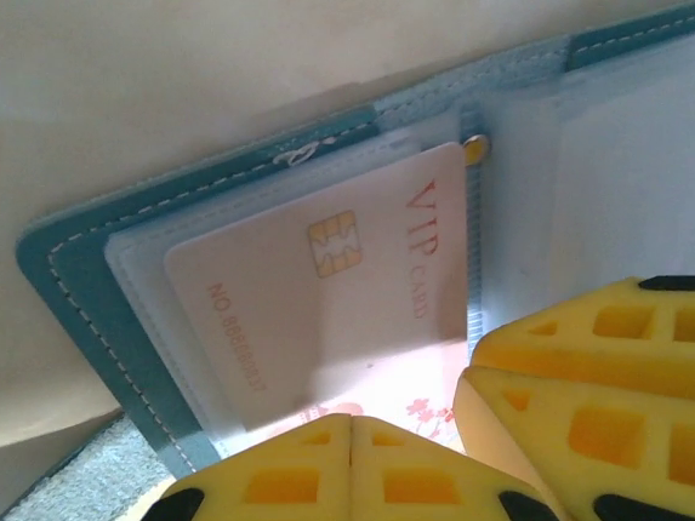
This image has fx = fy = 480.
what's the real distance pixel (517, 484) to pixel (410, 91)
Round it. 6 cm
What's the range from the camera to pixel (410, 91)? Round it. 8 cm
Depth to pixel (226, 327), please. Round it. 8 cm
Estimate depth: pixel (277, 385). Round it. 9 cm
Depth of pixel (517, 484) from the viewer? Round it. 6 cm
